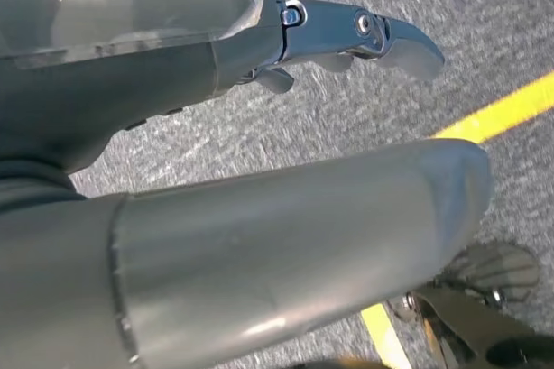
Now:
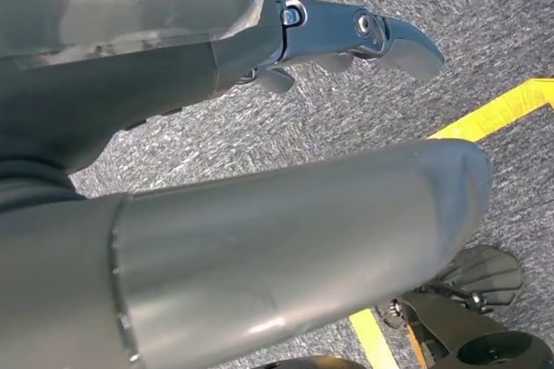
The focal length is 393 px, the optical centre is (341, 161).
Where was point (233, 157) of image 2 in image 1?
[244, 144]
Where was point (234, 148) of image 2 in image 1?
[245, 135]
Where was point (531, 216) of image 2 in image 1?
[550, 213]
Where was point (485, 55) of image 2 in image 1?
[508, 46]
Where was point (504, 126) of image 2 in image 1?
[526, 120]
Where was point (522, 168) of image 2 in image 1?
[543, 164]
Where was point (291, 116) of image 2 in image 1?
[305, 104]
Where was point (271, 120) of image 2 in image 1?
[283, 108]
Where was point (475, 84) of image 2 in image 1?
[497, 76]
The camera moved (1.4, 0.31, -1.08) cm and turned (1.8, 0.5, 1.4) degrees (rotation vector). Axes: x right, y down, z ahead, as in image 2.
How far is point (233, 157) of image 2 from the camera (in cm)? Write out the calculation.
Match in image 1: (244, 144)
Lens distortion: small
With the camera's turn undone = (244, 144) rotated by (-1.8, -0.5, -1.4) degrees = (240, 159)
Shift in x = 240 − 233 = 7 px, too small to triangulate
Depth ≈ 60.2 cm
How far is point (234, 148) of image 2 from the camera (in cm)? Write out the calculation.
Match in image 1: (245, 135)
Lens distortion: small
With the camera's turn undone = (245, 135) rotated by (-1.8, -0.5, -1.4) degrees = (241, 150)
Shift in x = 241 − 234 = 7 px, too small to triangulate
Depth ≈ 60.2 cm
